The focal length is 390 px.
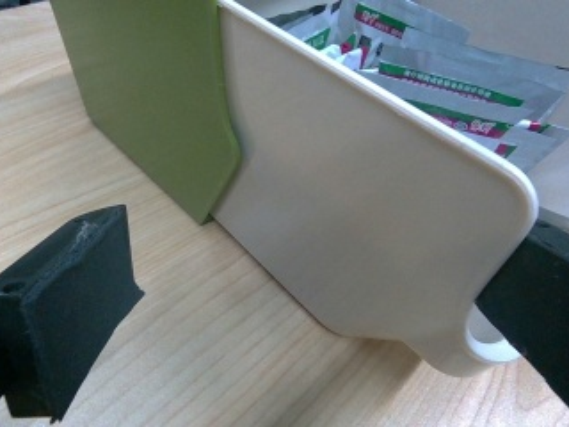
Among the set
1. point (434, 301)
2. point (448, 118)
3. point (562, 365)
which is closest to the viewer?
point (562, 365)

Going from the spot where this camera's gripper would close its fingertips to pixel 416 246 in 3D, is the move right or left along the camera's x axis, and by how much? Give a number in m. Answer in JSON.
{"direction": "right", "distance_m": 0.027}

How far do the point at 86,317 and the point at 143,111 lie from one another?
0.423 ft

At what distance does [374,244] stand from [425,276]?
1.5 cm

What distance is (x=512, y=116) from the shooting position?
0.455 ft

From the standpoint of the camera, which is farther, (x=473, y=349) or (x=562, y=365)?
(x=473, y=349)

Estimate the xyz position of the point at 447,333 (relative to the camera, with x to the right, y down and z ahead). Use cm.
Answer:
(4.2, 3.1, 10.3)

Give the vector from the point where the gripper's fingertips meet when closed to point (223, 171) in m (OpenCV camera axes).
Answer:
(-0.030, -0.023, 0.042)

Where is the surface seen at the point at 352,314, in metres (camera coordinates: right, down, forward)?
(0.025, 0.037, 0.143)

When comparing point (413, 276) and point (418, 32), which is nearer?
point (413, 276)

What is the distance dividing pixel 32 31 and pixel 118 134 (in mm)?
189

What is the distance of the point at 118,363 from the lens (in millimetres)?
149

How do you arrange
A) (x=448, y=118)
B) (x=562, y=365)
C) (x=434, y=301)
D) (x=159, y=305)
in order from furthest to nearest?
(x=159, y=305) → (x=448, y=118) → (x=434, y=301) → (x=562, y=365)

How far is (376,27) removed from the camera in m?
0.196

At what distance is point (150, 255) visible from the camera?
0.184 m

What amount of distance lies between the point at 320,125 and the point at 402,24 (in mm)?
124

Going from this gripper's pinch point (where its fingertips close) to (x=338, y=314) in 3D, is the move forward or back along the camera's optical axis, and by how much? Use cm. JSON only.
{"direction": "forward", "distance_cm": 3.9}

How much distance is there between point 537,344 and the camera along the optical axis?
0.074m

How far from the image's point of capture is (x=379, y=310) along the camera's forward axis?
124 mm

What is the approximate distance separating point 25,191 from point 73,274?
0.170m

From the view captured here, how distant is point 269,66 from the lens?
9.9cm

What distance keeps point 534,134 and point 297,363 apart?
0.122m

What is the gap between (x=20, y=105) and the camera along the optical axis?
248 mm

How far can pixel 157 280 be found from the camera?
17.5 cm

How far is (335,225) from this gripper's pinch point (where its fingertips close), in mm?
11

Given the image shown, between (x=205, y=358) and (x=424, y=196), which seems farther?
(x=205, y=358)

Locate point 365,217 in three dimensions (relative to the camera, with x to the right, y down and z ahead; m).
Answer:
(0.021, 0.001, 0.103)
